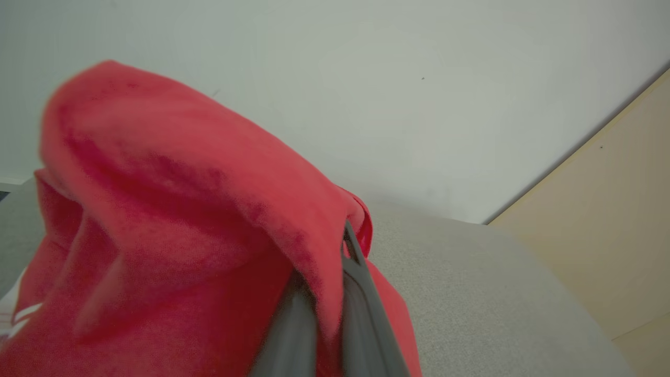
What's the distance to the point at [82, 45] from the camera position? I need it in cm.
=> About 31.8 cm from the camera.
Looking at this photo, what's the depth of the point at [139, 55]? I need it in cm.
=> 34.5 cm.
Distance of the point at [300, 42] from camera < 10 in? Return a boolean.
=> False
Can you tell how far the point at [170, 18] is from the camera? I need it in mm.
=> Estimated at 327 mm.
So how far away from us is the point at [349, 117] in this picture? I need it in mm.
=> It's 499 mm away.
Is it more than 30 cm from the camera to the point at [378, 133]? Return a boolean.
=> True
